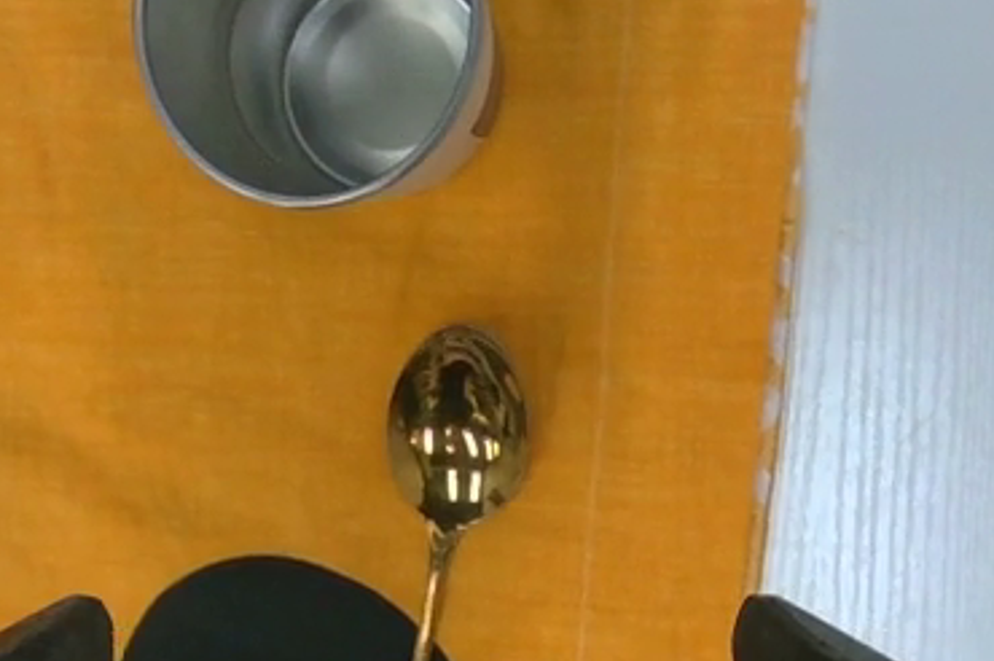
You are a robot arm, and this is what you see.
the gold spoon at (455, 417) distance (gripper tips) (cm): 14.5
